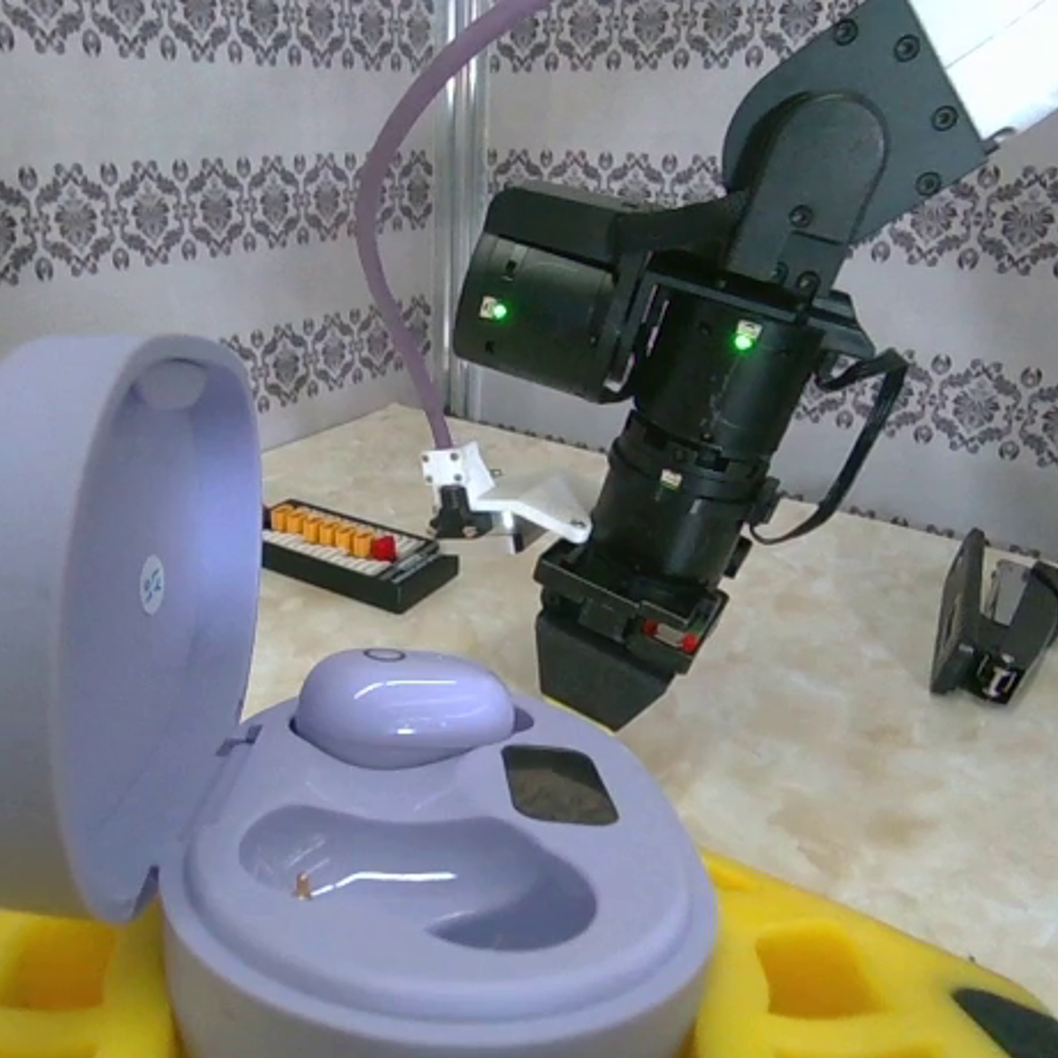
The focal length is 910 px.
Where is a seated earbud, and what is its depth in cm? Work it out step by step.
Location: (382, 707)
Opposite edges: (297, 708), (514, 708)
Span in pixels = 514 - 297 = 217 px
Real span ≈ 2.0 cm
Depth = focal length × real span / span in pixels = 910 × 2.0 / 217 = 8.4 cm
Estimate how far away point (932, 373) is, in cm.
68.6
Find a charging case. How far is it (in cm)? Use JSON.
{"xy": [479, 925], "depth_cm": 6.4}
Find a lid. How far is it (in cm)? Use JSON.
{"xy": [148, 442], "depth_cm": 7.9}
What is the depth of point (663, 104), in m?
0.742
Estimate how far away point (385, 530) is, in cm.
59.8
